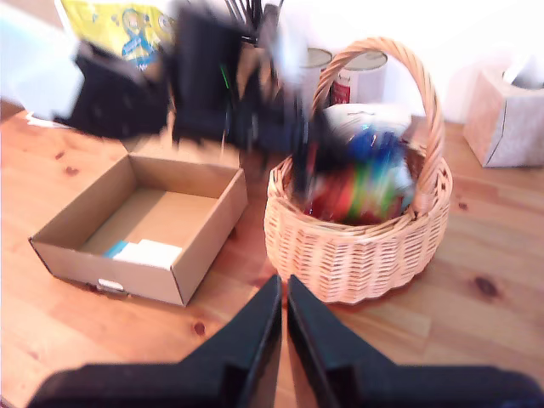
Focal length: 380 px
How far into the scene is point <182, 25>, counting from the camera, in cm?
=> approximately 28.2 centimeters
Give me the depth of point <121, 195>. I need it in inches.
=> approximately 23.6 inches
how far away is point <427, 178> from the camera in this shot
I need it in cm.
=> approximately 33.7 centimeters
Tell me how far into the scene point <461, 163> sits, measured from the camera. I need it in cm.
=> approximately 63.3 centimeters
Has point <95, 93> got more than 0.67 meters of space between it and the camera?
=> no
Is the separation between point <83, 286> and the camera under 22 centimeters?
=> no
